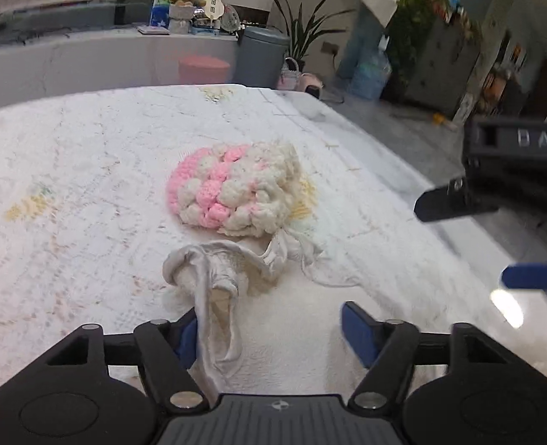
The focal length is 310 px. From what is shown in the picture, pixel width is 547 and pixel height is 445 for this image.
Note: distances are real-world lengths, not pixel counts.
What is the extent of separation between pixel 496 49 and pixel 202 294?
194.95 inches

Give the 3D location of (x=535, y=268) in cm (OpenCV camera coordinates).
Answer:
(16.9, 2.8, 14.9)

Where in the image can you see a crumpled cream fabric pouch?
[211,289]

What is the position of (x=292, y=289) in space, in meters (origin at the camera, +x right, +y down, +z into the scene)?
(0.011, 0.039, 0.180)

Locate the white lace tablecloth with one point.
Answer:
(68, 188)

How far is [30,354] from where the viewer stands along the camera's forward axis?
0.353ft

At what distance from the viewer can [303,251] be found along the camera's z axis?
0.661ft

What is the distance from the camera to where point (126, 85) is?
50.12 inches

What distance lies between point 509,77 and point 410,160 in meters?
4.12

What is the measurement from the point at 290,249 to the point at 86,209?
0.14 m

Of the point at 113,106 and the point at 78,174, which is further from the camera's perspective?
the point at 113,106

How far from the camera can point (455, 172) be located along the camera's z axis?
1616 mm

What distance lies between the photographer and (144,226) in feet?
0.63

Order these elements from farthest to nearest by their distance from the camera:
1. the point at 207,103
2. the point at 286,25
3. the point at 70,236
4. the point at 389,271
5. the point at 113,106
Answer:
the point at 286,25 → the point at 207,103 → the point at 113,106 → the point at 389,271 → the point at 70,236

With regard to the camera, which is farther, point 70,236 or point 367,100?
point 367,100

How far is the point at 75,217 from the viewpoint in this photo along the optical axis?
0.18 metres

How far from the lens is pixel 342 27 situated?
1.94 m

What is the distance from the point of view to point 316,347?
15.4 centimetres

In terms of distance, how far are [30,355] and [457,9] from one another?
11.193 feet

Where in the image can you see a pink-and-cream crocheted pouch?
[232,188]
